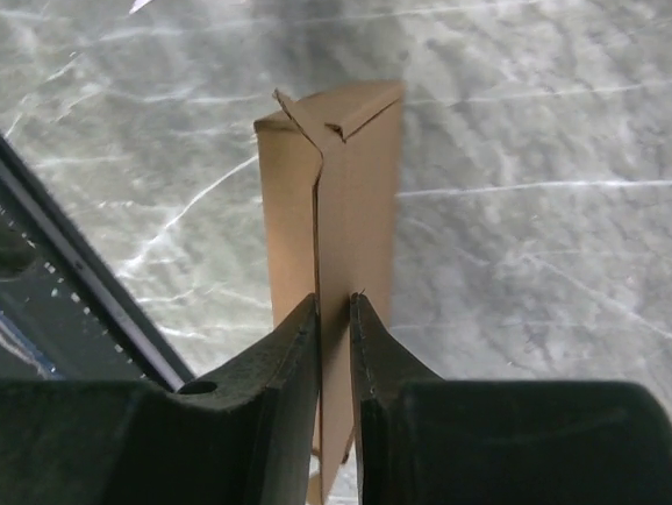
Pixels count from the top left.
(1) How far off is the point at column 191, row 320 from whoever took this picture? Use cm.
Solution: Estimated at 27.4 cm.
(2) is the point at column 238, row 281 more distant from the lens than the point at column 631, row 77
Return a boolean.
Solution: True
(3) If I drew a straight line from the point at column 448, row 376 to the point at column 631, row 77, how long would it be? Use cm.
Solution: 17.1 cm or so.
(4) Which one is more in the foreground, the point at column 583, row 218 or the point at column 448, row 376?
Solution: The point at column 583, row 218, by the look of it.
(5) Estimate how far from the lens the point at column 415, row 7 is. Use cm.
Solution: 17.8 cm from the camera.
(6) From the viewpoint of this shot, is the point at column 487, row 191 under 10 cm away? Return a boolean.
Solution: False
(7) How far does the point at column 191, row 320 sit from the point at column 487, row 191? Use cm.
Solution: I get 18.3 cm.
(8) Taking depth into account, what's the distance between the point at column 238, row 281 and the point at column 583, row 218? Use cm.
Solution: Just about 17.6 cm.
